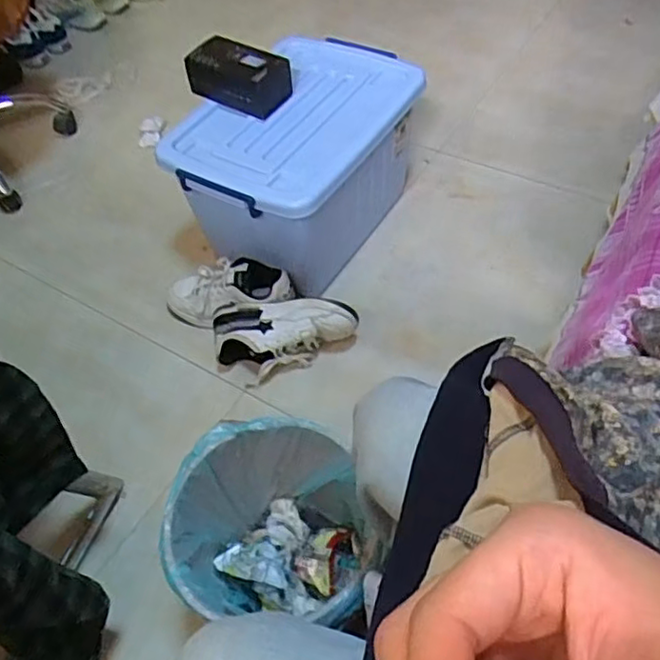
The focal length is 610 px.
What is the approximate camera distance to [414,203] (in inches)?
54.93

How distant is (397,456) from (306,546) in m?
0.483

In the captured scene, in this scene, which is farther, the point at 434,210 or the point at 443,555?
the point at 434,210

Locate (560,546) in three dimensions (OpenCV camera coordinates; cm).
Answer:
(6.2, 5.8, 16.4)

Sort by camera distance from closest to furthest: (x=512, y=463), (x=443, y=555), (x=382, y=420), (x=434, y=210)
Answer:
1. (x=443, y=555)
2. (x=512, y=463)
3. (x=382, y=420)
4. (x=434, y=210)

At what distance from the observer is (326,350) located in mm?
1163

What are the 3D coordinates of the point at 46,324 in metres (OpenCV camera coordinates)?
(-0.584, -0.012, 1.265)

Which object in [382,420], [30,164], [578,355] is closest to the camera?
[382,420]

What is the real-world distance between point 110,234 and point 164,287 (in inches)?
8.69

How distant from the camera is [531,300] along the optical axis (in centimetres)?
126.3

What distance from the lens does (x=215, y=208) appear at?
1.094 m

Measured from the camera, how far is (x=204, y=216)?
1157 mm

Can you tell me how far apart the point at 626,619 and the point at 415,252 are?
118.8 cm

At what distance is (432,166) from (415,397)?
3.537ft

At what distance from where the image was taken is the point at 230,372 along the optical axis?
1.150 m

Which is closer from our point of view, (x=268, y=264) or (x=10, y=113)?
(x=268, y=264)

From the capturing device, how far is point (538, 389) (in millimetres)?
455

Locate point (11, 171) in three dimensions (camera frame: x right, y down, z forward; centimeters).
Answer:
(-79.4, -39.5, 153.2)

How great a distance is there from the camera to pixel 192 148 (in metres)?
1.087

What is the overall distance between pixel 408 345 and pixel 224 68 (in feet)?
2.007

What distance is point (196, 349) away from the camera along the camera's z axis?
3.895ft

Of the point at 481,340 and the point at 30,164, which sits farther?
the point at 30,164

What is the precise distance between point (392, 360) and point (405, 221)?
34.6 cm
